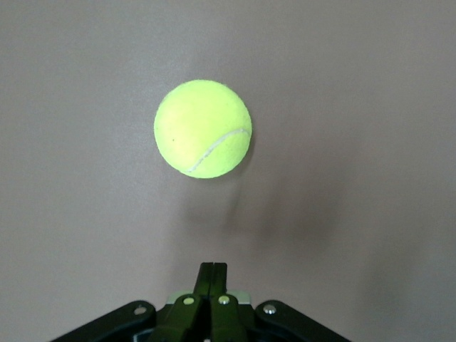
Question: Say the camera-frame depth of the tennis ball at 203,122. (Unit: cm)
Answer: 16.2 cm

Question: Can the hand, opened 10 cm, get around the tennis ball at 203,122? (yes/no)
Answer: yes

